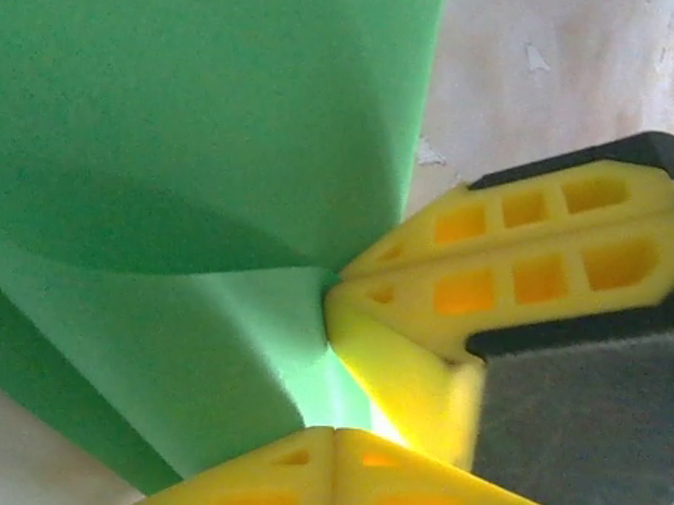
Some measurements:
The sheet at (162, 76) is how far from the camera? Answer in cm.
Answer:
8.0 centimeters
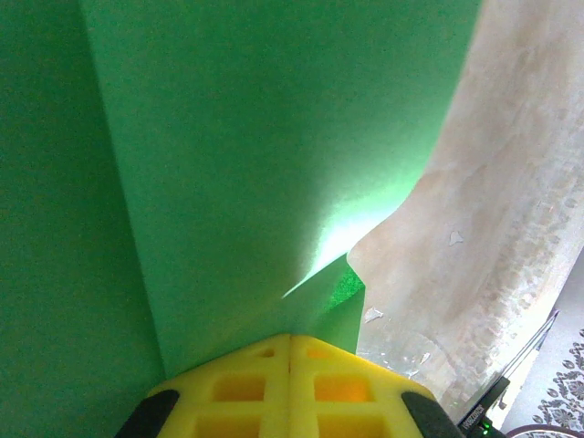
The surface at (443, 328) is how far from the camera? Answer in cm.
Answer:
18.4 centimeters
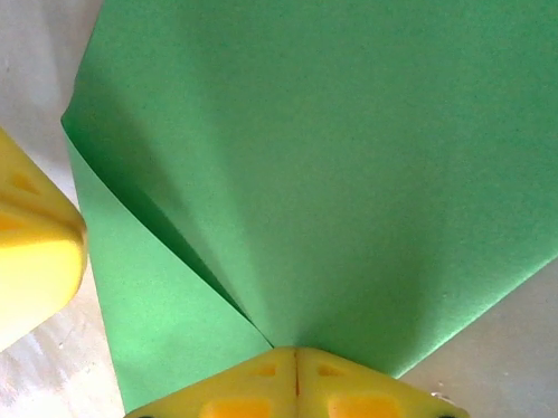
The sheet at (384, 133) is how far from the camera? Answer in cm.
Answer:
7.2 centimeters
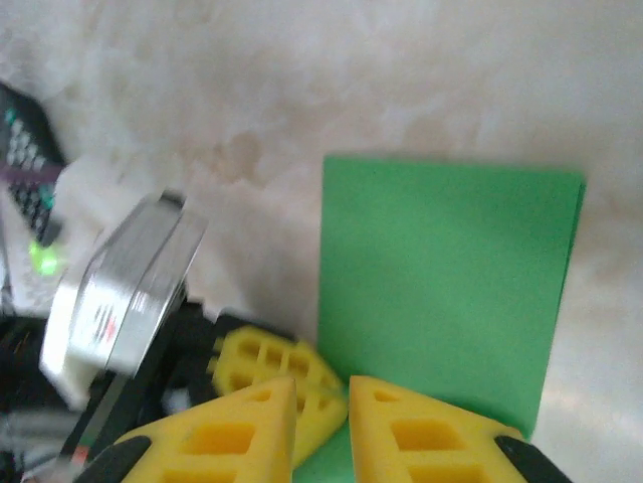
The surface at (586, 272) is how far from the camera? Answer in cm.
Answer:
11.8 centimeters
